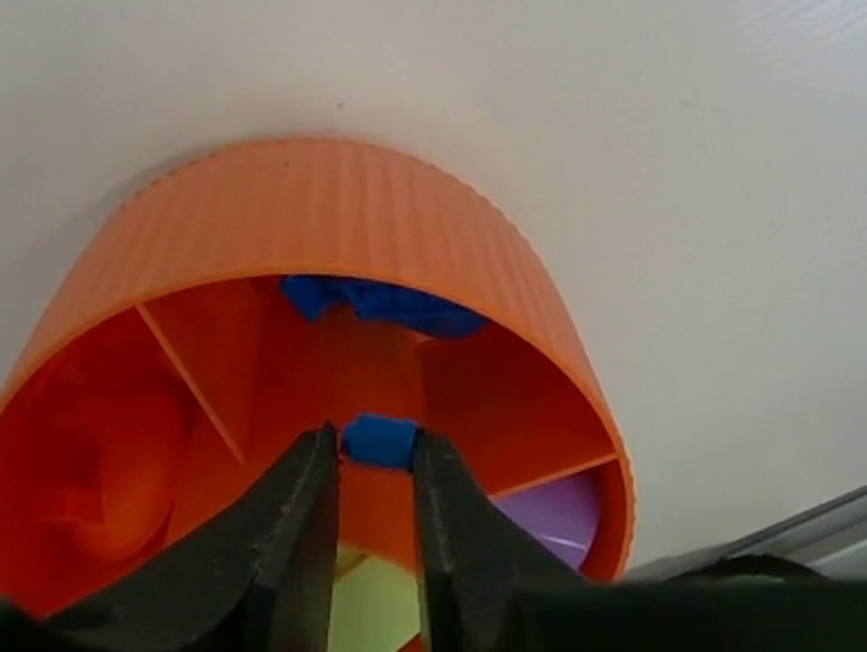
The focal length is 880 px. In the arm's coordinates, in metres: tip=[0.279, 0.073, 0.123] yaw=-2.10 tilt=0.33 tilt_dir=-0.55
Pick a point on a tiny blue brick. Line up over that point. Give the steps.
Tiny blue brick: pixel (376, 441)
Where the gripper would land: (373, 452)
Gap right in the picture: about 0.001 m
Gap up in the picture: about 0.005 m
Picture right, in the arm's axes = (cos(yaw), sin(yaw)) = (cos(-2.10), sin(-2.10)) = (-0.505, -0.863)
Picture up, in the arm's axes = (-sin(yaw), cos(yaw)) = (0.863, -0.505)
Move = gap right * picture right + gap up * picture up = 0.001 * (-0.505, -0.863) + 0.005 * (0.863, -0.505) = (0.004, -0.003) m
Goal = tip + move = (0.279, 0.073) + (0.004, -0.003) = (0.283, 0.070) m
Length of the move = sqrt(0.004^2 + (-0.003)^2) = 0.005 m
Lined up before the move (within 0.02 m)? 0.005 < 0.02, so yes
